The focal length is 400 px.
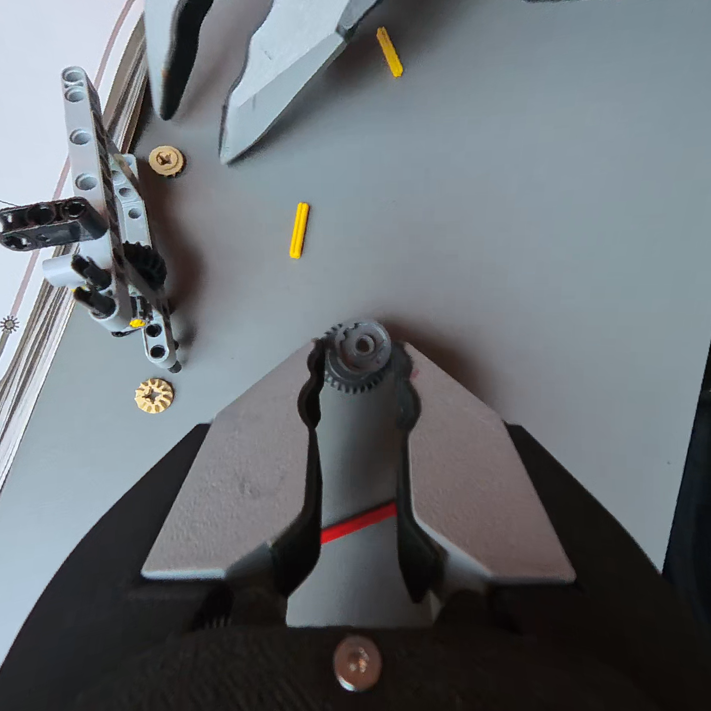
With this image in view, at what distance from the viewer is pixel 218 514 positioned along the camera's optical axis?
0.233ft

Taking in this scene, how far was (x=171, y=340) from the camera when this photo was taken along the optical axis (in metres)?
0.141

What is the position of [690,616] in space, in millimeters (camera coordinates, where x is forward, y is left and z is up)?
(215, -190, -149)

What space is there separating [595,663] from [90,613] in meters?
0.071

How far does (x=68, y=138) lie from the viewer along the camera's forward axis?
12.2 centimetres

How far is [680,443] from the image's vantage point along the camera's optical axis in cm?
17.3

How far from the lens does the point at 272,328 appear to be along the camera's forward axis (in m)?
0.161

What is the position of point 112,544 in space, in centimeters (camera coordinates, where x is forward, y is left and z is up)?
(6.6, 4.1, -3.2)

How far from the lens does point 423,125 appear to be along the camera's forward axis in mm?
190

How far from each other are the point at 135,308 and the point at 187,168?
79mm

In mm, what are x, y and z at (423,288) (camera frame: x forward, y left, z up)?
(173, -29, 28)

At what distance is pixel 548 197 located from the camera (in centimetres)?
19.1

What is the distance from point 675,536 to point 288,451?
0.817ft

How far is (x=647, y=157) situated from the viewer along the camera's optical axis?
0.667ft

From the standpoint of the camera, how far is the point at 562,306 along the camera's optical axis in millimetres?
180

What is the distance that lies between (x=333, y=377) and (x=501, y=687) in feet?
0.361
